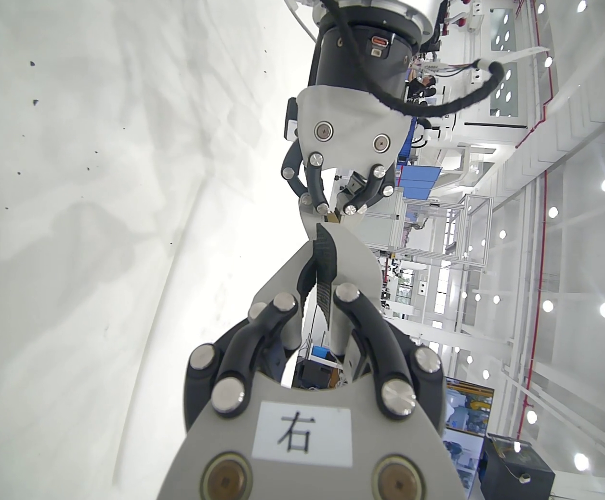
Operator: Pixel <484, 40> vs pixel <514, 237>, which is nearer the lens? Return JSON.
Robot: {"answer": "pixel <484, 40>"}
Operator: Of pixel <528, 162> and pixel <162, 262>, which sits deeper in the scene? Return JSON.
Robot: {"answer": "pixel <528, 162>"}
Operator: Tell me the distance between pixel <514, 237> and pixel <528, 247>. (in metres) Return JSON.
Robot: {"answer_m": 0.6}
Operator: How far away does pixel <541, 276> sit from the point where this was shot? (in metres) Return JSON.
Robot: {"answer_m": 5.1}
Operator: what's the real distance pixel <541, 257> to pixel <528, 162>
(in metres) Return JSON.
Robot: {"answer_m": 2.3}
Operator: Find the depth of pixel <528, 247>. (in metres) Return JSON.
Robot: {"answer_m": 5.3}
Operator: What's the distance to pixel <541, 257> from the camera position? (in metres) Return JSON.
Robot: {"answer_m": 5.1}
